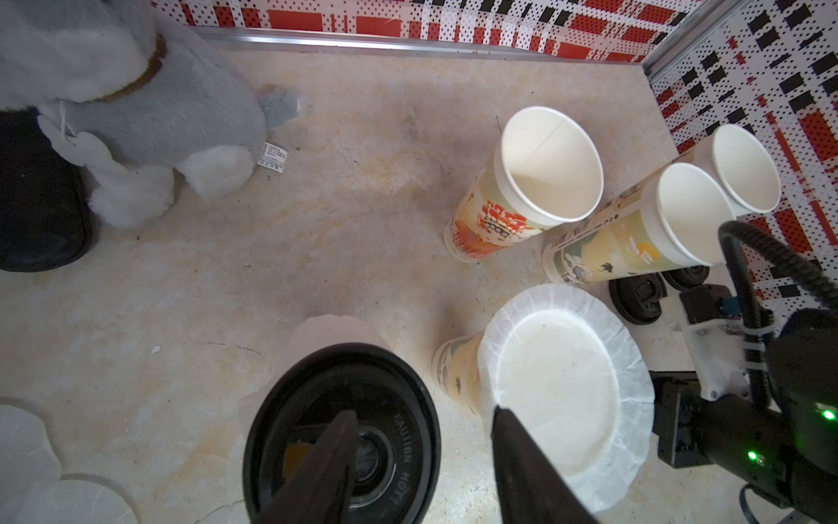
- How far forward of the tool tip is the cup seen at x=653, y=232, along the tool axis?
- 0.166 m
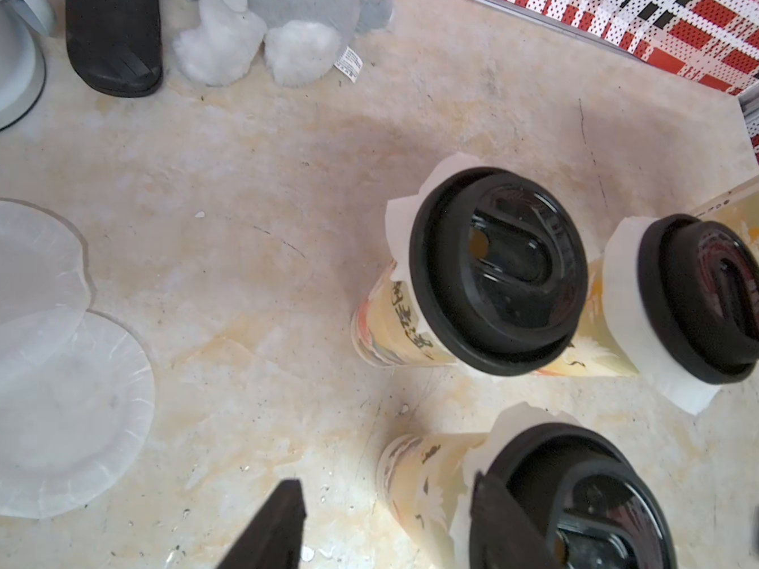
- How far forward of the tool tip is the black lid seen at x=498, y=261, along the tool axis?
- 0.084 m
